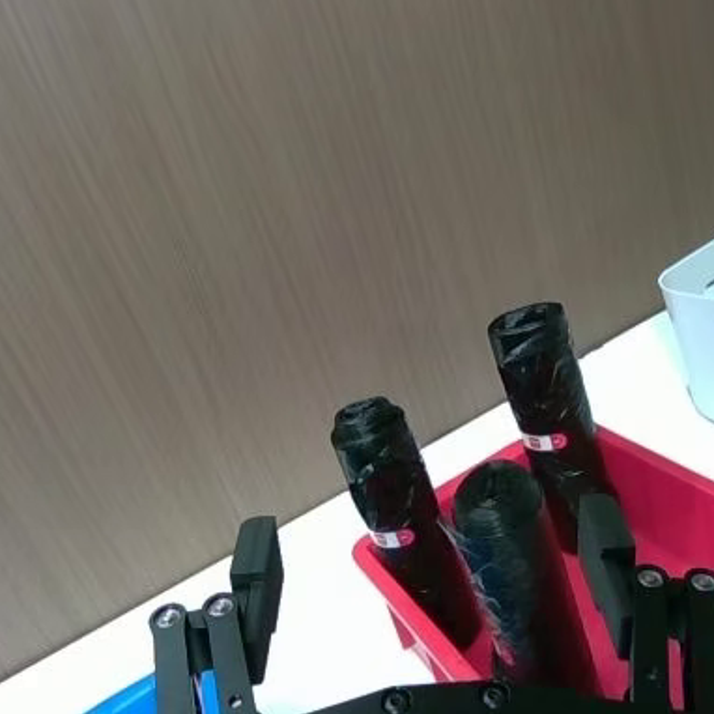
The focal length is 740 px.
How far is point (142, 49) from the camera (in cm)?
49.4
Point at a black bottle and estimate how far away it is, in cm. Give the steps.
Location: (372, 440)
Endpoints: (371, 539), (438, 514)
Size in pixels = sqrt((438 - 371)^2 + (539 - 514)^2) = 72 px
Real size ≈ 3.9 cm
Depth = focal length * real size / size in pixels = 740 * 3.9 / 72 = 40.1 cm
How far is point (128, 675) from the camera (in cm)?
50.0
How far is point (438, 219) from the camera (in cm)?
61.6
